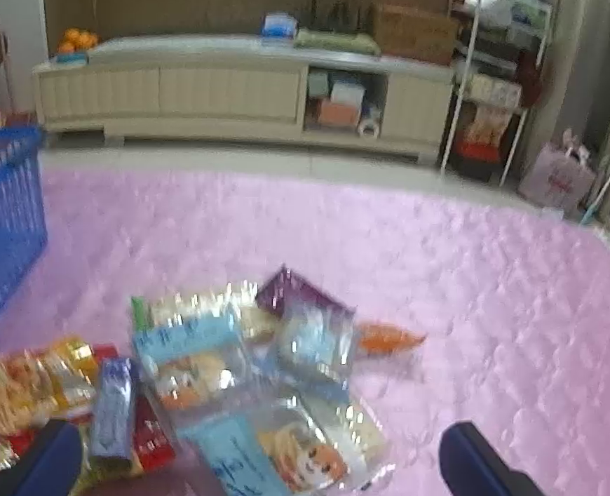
Question: Camera distance of pixel 38,325 (millimeters)? Just the number.
Answer: 299

Question: Give the depth of pixel 106,184 relative to the camera. I need it in millimeters. Just the number.
Answer: 493

Question: If I drew a straight line from pixel 16,92 to pixel 80,358, how long would it be (millimeters)? Just the number.
Answer: 2063

Question: Estimate the camera's range to pixel 16,92. I need it in millimeters. Just the number.
Answer: 1664

Question: please estimate depth for pixel 80,358
I need it in millimeters. Just the number.
Answer: 261

